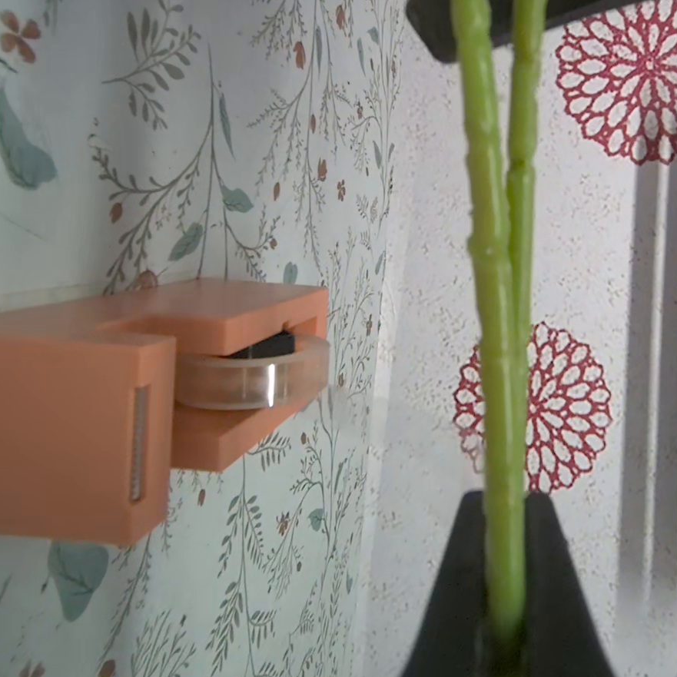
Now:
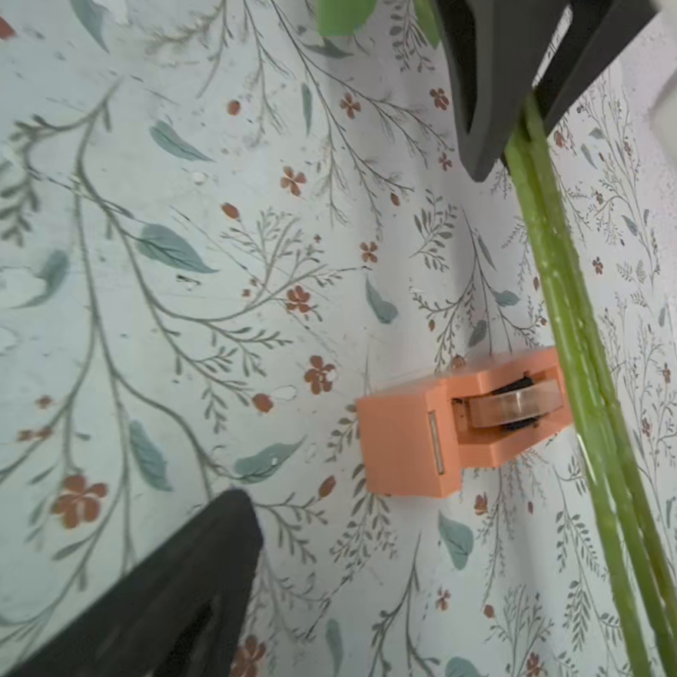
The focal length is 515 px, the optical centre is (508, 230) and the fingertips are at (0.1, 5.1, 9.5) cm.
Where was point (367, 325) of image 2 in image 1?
out of view
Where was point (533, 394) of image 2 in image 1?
[291, 368]
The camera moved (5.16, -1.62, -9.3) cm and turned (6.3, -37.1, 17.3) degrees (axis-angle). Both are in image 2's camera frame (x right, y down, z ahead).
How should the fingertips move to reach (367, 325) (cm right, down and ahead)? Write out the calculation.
Same point in image 1: out of view, so can't triangulate
Depth by eye ≈ 28.3 cm
Right of the camera ≈ -7.8 cm
Down from the camera ≈ 4.9 cm
Offset = (right, down, depth) − fingertips = (-7.8, 4.9, 28.3) − (0.1, 5.1, 9.5) = (-7.9, -0.2, 18.8) cm
Between the fingers? no
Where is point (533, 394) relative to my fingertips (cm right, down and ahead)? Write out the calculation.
Same point in image 1: (291, 368)
Lens distortion: small
Corrected for the turn = (291, 368) rotated by (-6.3, 37.1, -17.3) degrees = (694, 435)
Parallax in x = 694 − 533 = 161 px
Pixels from centre = 694 − 508 = 186 px
Depth = (focal length × move right − pixels from centre × move ahead) / parallax = (515 × 5.16 − 186 × (-9.3)) / 161 = (2657.4 − (-1729.8)) / 161 = 4387.2 / 161 = 27.2 cm
Right of the camera ≈ 1.3 cm
Down from the camera ≈ 8.1 cm
Offset = (right, down, depth) − fingertips = (1.3, 8.1, 27.2) − (0.1, 5.1, 9.5) = (1.2, 3.0, 17.7) cm
Between the fingers? no
